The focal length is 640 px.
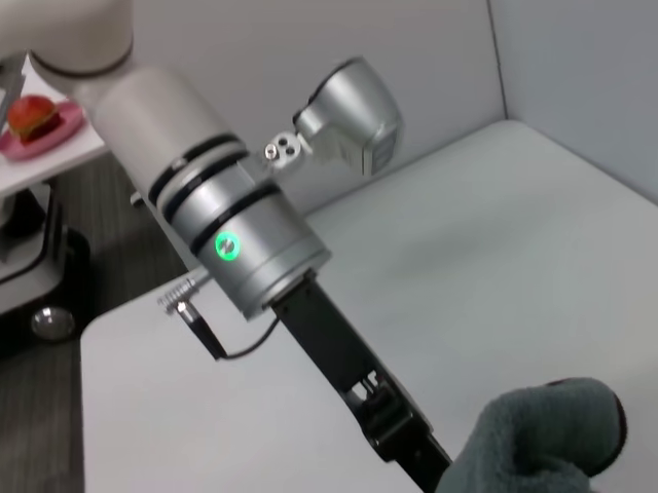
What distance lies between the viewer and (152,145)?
285mm

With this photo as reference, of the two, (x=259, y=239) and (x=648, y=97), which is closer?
(x=259, y=239)

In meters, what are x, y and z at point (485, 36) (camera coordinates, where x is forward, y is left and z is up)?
(0.704, -0.190, 0.224)

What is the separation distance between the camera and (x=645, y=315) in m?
0.52

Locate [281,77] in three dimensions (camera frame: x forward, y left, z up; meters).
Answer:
(0.662, 0.032, 0.169)

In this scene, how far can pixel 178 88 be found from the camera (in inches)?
11.92

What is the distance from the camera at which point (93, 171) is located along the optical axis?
2533mm

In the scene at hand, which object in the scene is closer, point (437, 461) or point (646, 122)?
point (437, 461)

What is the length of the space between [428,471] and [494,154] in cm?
48.2

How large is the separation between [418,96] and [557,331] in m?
0.32

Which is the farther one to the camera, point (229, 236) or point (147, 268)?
point (147, 268)

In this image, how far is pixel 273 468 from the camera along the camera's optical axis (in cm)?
52.2

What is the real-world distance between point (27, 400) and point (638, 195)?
1.69 meters

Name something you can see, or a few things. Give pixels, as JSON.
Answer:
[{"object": "towel", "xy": [540, 437]}]

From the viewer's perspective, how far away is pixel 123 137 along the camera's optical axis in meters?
0.29

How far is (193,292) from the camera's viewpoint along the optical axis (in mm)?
289

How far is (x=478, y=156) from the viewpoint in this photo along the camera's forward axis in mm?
688

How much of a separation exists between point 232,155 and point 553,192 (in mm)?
437
